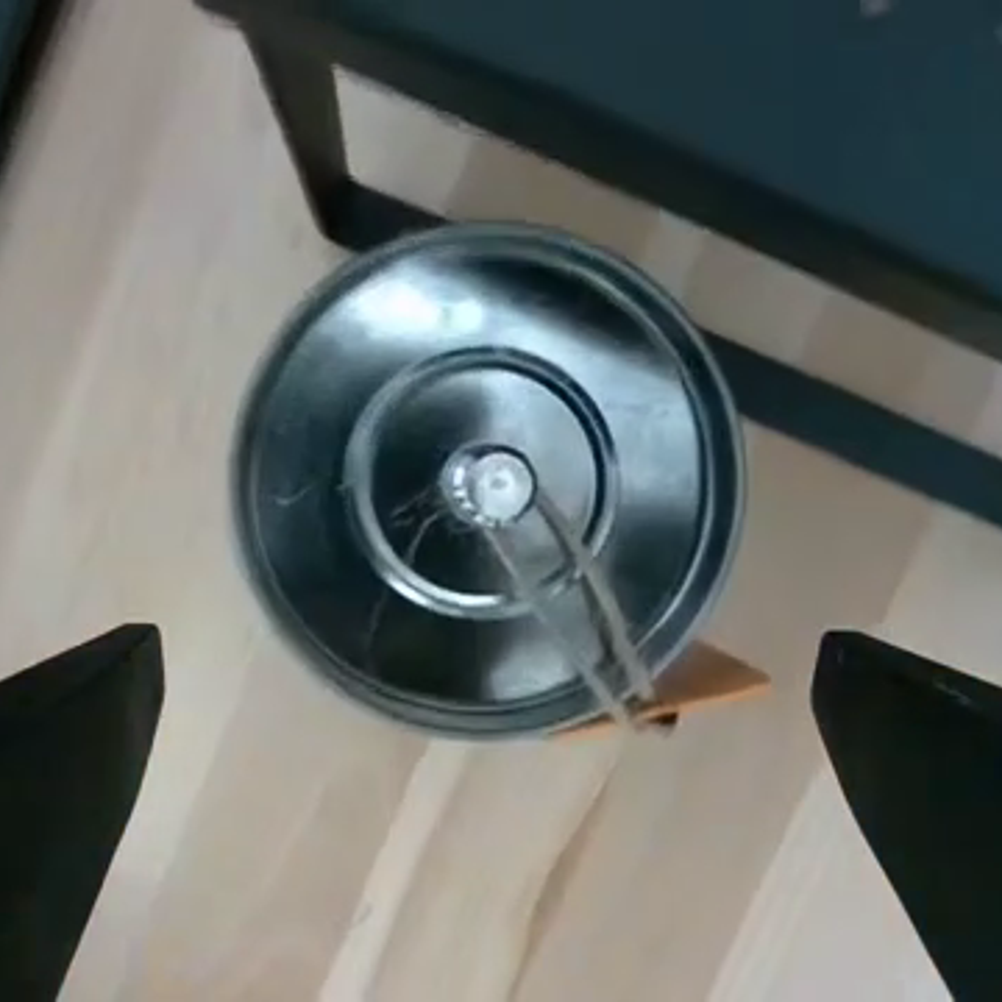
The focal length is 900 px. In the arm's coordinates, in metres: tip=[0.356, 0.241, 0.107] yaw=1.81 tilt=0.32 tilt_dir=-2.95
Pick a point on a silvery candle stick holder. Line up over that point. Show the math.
Silvery candle stick holder: at (488, 480)
Spot straight below the gripper: (465, 632)
Gap right in the picture ≈ 0.004 m
Gap up in the picture ≈ 0.023 m
Picture right, in the arm's axes = (cos(yaw), sin(yaw)) = (cos(1.81), sin(1.81)) = (-0.237, 0.972)
Picture up, in the arm's axes = (-sin(yaw), cos(yaw)) = (-0.972, -0.237)
Move = gap right × picture right + gap up × picture up = 0.004 × (-0.237, 0.972) + 0.023 × (-0.972, -0.237) = (-0.023, -0.002) m
New position = tip + move = (0.356, 0.241) + (-0.023, -0.002) = (0.333, 0.239) m
Distance to move = √((-0.023)² + (-0.002)²) = 0.023 m
Already lined up (within 0.02 m)? 0.023 ≥ 0.02, so no
